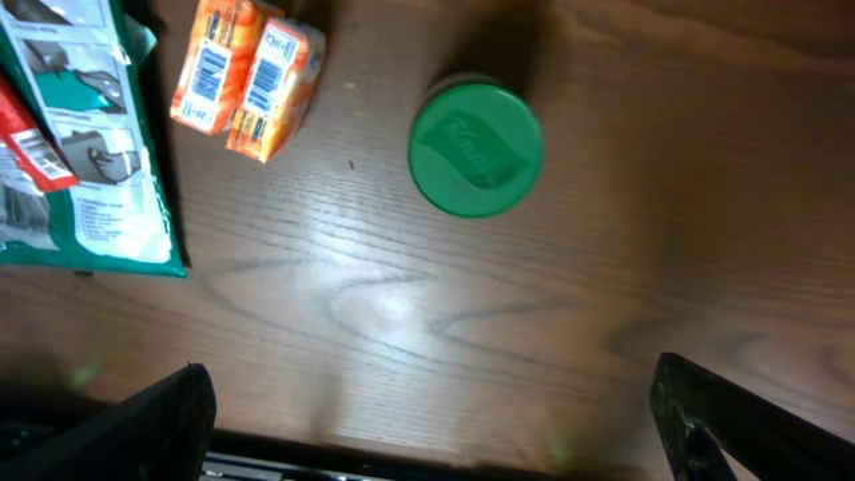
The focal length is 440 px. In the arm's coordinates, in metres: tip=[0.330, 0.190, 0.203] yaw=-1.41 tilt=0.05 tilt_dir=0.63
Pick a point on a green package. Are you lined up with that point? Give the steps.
Green package: at (96, 226)
Where the gripper would land: (431, 209)
Gap right in the picture: about -0.233 m
Gap up in the picture: about -0.036 m
Picture right, in the arm's axes = (cos(yaw), sin(yaw)) = (cos(-1.41), sin(-1.41)) = (0.160, -0.987)
Picture up, in the arm's axes = (-sin(yaw), cos(yaw)) = (0.987, 0.160)
Move = gap right * picture right + gap up * picture up = -0.233 * (0.160, -0.987) + (-0.036) * (0.987, 0.160) = (-0.073, 0.224) m
Goal = tip + move = (0.330, 0.190) + (-0.073, 0.224) = (0.257, 0.414) m
Distance to move = sqrt((-0.073)^2 + 0.224^2) = 0.236 m
Lined up (within 0.02 m)? 0.236 >= 0.02, so no
